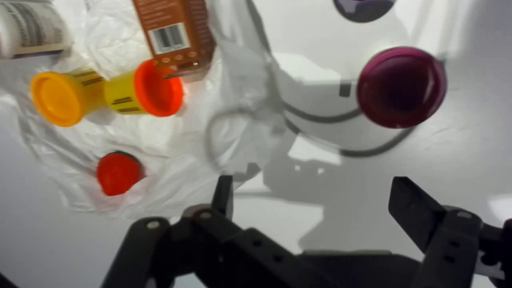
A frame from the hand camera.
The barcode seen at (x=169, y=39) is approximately 17 millimetres in width.
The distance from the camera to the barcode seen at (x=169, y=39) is 219 millimetres.
